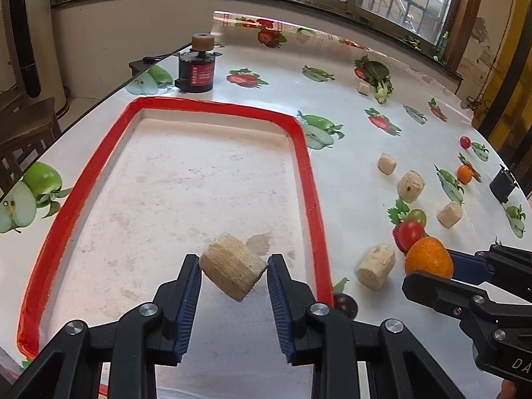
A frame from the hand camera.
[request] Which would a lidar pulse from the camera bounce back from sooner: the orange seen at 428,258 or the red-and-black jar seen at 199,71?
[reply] the orange
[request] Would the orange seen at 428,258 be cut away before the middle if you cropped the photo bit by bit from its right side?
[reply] yes
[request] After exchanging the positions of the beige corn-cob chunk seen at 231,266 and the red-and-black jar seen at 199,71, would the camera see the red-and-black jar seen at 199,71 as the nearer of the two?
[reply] yes
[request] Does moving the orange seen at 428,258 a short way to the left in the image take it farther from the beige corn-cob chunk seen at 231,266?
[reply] no
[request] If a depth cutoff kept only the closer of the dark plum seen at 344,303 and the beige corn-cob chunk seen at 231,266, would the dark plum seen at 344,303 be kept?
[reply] no
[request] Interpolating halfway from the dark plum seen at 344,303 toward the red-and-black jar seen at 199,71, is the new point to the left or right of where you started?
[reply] left
